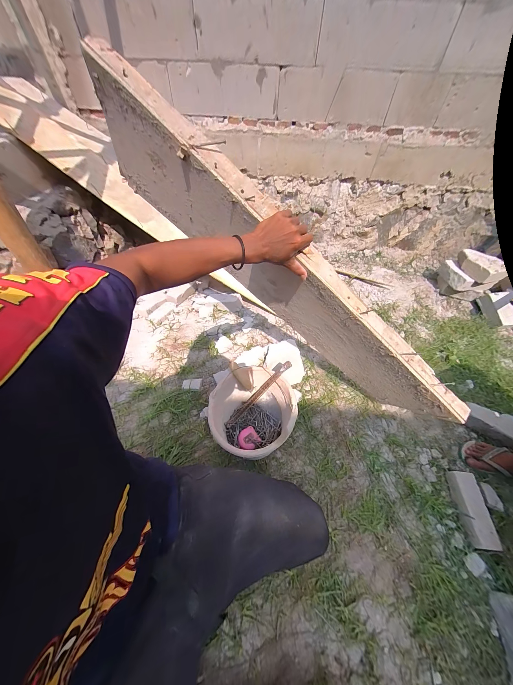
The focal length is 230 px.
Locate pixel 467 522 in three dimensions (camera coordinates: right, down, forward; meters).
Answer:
(0.652, 0.556, 0.699)

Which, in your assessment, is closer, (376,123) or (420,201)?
(376,123)

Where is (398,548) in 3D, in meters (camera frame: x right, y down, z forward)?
(0.407, 0.590, 0.648)

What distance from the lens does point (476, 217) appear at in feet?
5.073

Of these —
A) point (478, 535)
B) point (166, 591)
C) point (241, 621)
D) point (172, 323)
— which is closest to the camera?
point (166, 591)

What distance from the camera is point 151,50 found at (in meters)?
1.086

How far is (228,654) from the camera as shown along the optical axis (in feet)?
1.670

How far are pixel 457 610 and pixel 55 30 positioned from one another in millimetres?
2709

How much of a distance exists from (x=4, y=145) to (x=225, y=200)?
1.404 meters

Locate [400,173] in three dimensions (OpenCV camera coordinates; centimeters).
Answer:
(90.2, -105.7, 141.6)

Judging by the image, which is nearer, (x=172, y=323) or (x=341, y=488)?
(x=341, y=488)

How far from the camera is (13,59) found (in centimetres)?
122.6

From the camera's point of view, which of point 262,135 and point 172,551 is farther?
point 262,135

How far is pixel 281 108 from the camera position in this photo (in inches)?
48.52

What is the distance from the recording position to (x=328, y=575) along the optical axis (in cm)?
58.9

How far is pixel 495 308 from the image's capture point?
1305 millimetres

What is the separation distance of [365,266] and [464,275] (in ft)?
1.774

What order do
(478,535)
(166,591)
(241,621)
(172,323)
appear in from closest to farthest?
1. (166,591)
2. (241,621)
3. (478,535)
4. (172,323)

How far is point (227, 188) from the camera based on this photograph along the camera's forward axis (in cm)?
41.8

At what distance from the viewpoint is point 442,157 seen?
1334 millimetres

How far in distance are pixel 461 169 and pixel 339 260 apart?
83.0cm

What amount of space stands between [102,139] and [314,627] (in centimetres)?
221.5

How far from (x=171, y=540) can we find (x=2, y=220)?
971mm
